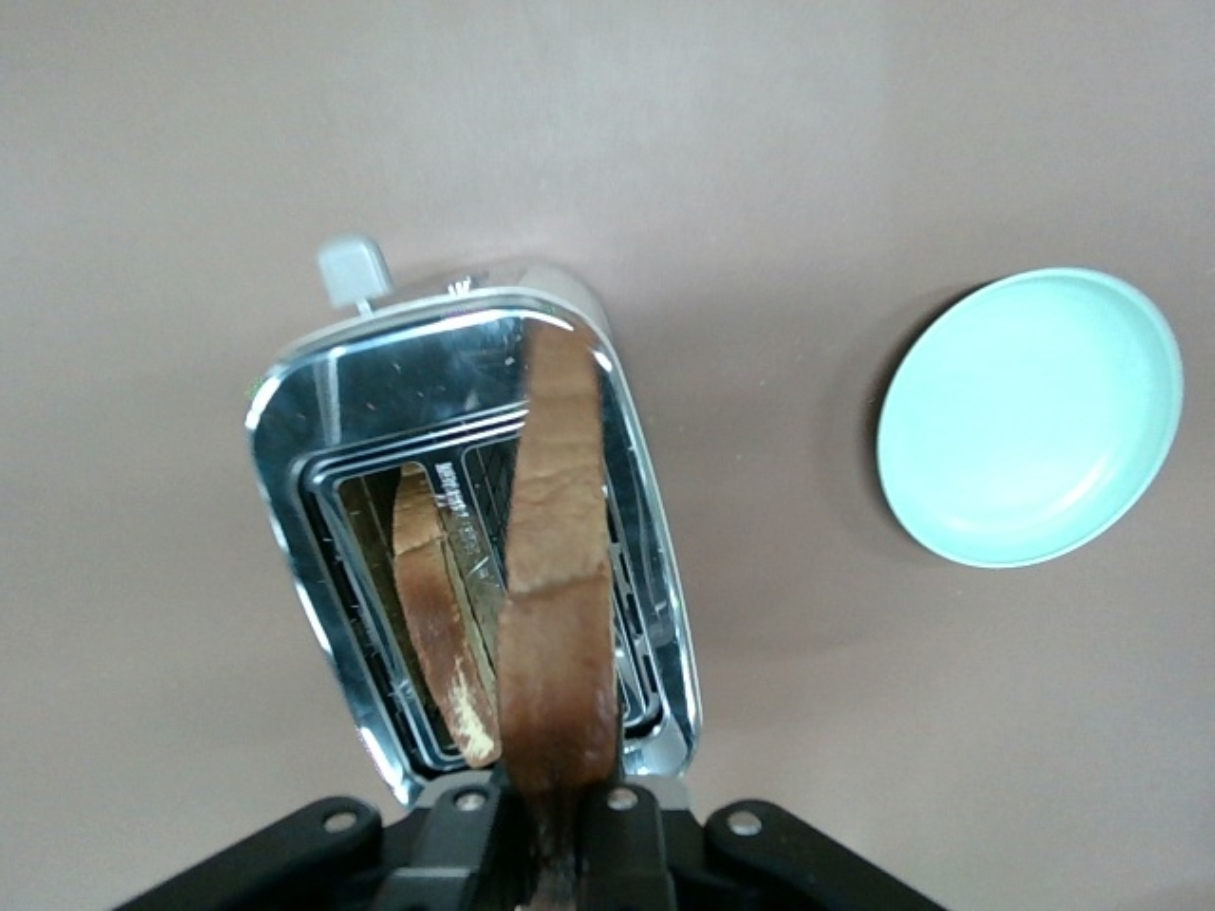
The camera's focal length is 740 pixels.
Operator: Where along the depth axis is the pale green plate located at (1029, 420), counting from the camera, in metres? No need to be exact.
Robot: About 0.49m from the camera.
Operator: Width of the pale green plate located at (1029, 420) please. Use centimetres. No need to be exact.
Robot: Looks like 20cm.
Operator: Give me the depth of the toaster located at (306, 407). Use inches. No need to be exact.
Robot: The depth is 11in.
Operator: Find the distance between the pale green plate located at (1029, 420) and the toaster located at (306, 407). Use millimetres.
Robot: I'd say 447mm.
